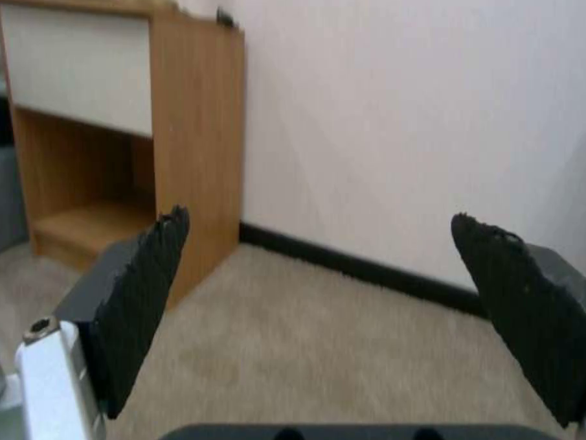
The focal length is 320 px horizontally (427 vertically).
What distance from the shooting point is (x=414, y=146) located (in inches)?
28.88

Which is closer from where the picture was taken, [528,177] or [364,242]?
[528,177]

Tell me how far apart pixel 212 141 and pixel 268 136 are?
6.88 inches

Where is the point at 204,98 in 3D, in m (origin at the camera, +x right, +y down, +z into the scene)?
(-0.191, -0.195, 0.675)

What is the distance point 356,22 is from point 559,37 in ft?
1.292

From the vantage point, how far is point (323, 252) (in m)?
0.855

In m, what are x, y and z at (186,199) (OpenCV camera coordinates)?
(-0.227, -0.033, 0.668)

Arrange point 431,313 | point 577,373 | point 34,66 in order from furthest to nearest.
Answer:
point 431,313 > point 34,66 > point 577,373

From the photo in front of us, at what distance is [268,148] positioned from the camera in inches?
33.77

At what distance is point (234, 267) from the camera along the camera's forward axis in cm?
82.3

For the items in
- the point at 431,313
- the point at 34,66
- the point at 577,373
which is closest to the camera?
the point at 577,373

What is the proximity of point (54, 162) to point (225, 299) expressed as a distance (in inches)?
19.29

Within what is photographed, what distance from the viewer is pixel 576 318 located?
7.2 centimetres

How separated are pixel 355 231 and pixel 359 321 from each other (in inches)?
7.46

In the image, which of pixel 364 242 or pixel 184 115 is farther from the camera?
pixel 364 242

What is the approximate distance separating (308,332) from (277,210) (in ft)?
1.022

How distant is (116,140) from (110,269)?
95.8 cm

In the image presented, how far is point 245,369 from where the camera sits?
56.7 centimetres

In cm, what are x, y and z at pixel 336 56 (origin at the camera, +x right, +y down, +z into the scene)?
(10.4, -29.3, 75.0)

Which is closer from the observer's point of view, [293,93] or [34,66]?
[34,66]

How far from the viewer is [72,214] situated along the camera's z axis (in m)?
0.806

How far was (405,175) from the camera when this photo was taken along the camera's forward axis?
75.4cm

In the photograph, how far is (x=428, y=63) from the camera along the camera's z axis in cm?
68.8
